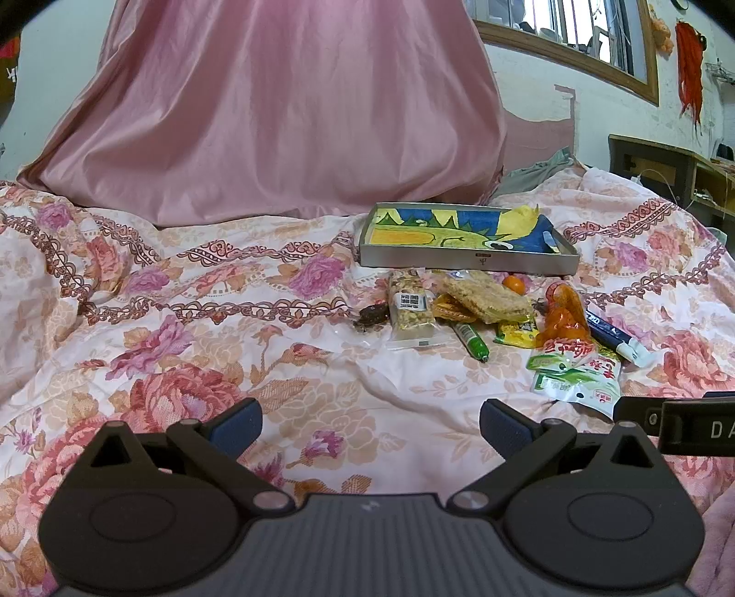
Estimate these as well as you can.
[INFO] farther from viewpoint pixel (316, 206) vs pixel (462, 471): Pixel (316, 206)
[INFO] pixel (98, 229) range from camera: 433 millimetres
[INFO] pixel (202, 59) / pixel (98, 229) distance: 409 millimetres
